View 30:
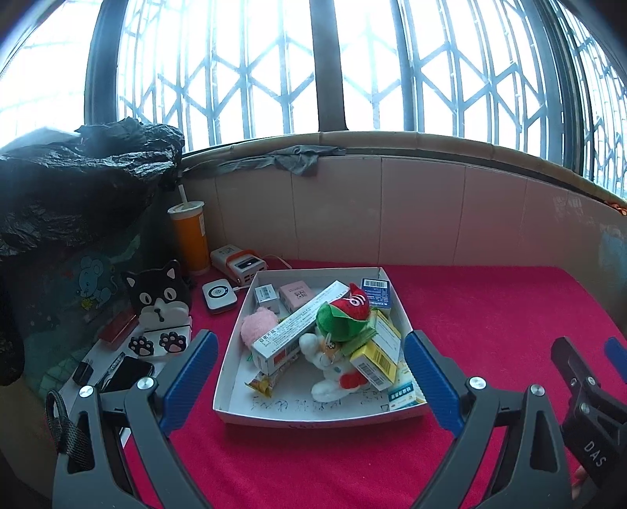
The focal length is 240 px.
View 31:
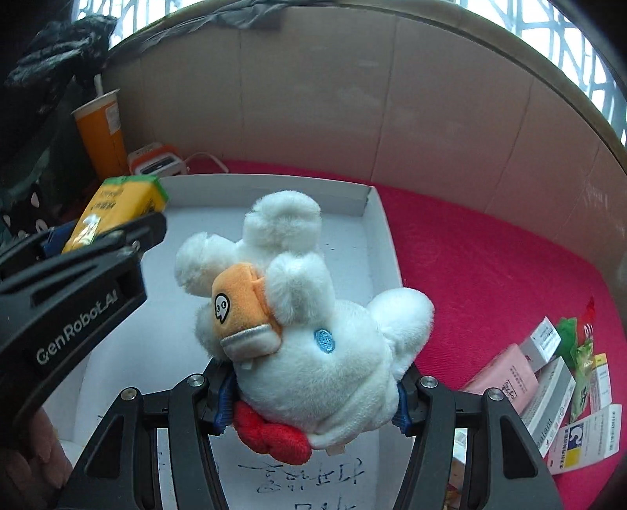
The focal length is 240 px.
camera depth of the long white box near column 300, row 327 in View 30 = 29.4 cm
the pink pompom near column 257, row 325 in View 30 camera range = 33.1 cm
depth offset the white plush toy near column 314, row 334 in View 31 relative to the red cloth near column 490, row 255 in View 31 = -17.3 cm
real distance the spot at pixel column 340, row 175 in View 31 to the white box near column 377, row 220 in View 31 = 14.8 cm
